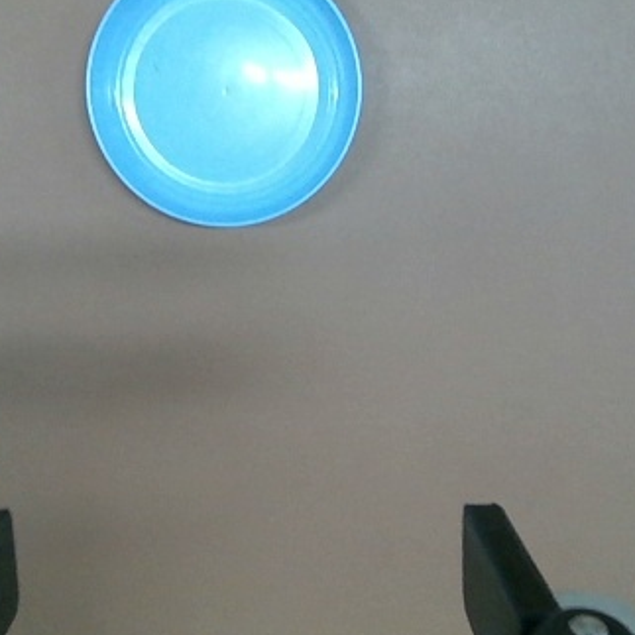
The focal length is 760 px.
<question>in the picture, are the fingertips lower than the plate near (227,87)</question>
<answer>Yes.</answer>
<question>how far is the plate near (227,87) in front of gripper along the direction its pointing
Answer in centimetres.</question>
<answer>41.2 cm in the pointing direction.</answer>
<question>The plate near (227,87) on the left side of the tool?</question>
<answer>Yes</answer>
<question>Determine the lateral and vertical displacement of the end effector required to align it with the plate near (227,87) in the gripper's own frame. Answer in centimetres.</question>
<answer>Move 3.1 cm to the left and 12.7 cm up.</answer>
